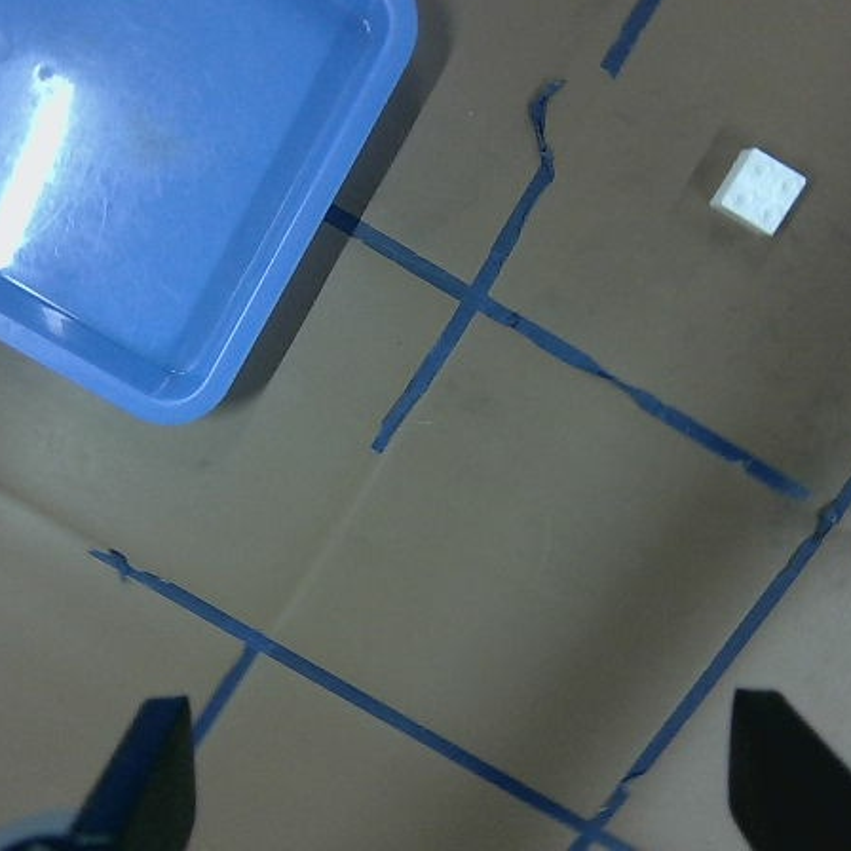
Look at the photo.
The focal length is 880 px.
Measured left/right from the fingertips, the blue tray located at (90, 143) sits 17 cm left.
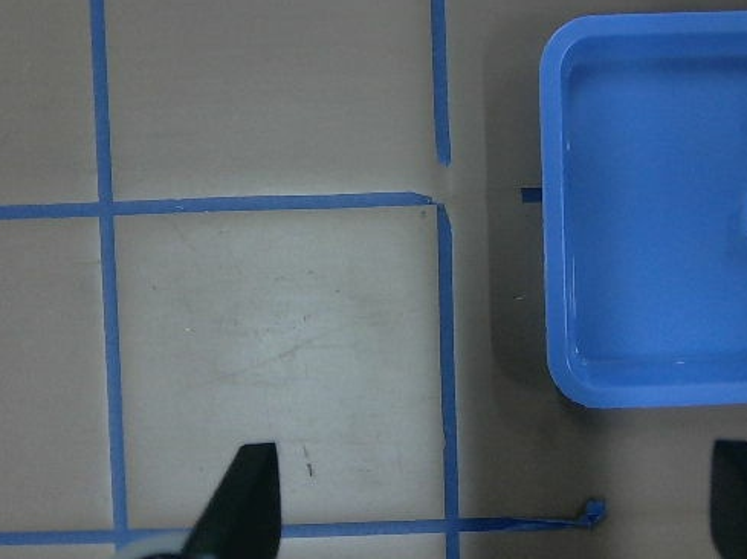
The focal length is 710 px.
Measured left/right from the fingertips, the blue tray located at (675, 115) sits 15 cm right.
